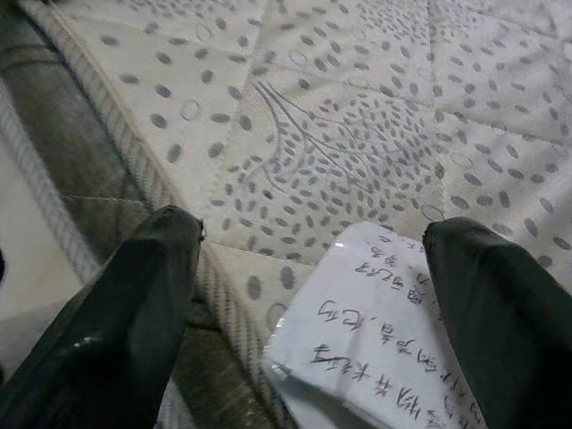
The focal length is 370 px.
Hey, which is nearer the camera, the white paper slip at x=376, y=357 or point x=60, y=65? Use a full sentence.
Between the white paper slip at x=376, y=357 and point x=60, y=65, the one that comes first in depth is the white paper slip at x=376, y=357.
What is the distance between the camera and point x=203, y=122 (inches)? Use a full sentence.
From the lens, point x=203, y=122 is about 6.2 in away.
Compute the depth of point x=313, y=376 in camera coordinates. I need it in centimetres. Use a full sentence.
The range from the camera to point x=313, y=376 is 9.0 cm.
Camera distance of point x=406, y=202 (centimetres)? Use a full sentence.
The estimated depth of point x=406, y=202 from the camera is 15.8 cm.
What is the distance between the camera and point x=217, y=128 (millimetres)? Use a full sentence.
In this image, the depth of point x=217, y=128 is roughly 158 mm.
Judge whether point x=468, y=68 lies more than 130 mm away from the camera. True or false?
true
